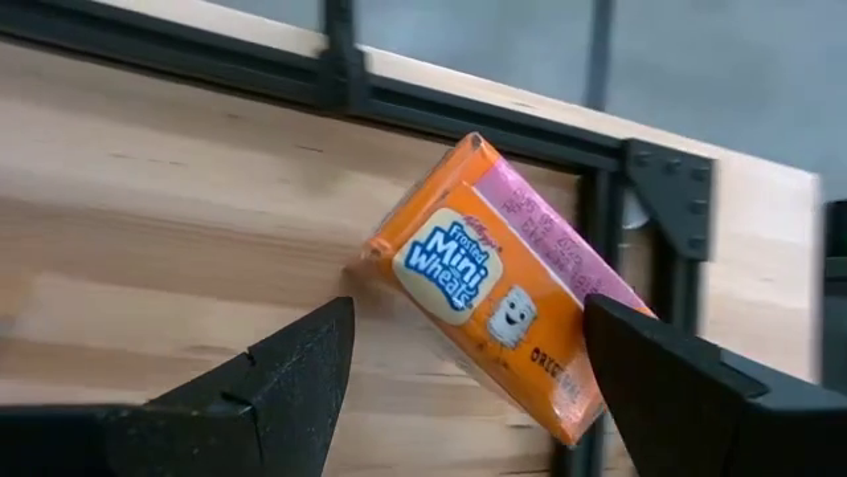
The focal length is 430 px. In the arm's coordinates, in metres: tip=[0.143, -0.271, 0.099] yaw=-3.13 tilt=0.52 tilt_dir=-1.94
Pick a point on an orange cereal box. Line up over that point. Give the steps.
Orange cereal box: at (474, 249)
Spot straight below the gripper: (473, 312)
Offset right in the image ≈ -0.003 m
Offset up in the image ≈ 0.014 m
Image right, in the arm's axes = (cos(yaw), sin(yaw)) = (cos(-3.13), sin(-3.13)) = (-1.000, -0.012)
Image up, in the arm's axes = (-sin(yaw), cos(yaw)) = (0.012, -1.000)
Move = offset right · image right + offset up · image up = -0.003 · (-1.000, -0.012) + 0.014 · (0.012, -1.000) = (0.003, -0.014) m
Goal = tip + move = (0.143, -0.271) + (0.003, -0.014) = (0.146, -0.285) m
Length of the move = √(0.003² + (-0.014)²) = 0.014 m
Lined up before moving (within 0.02 m)? 0.014 < 0.02, so yes
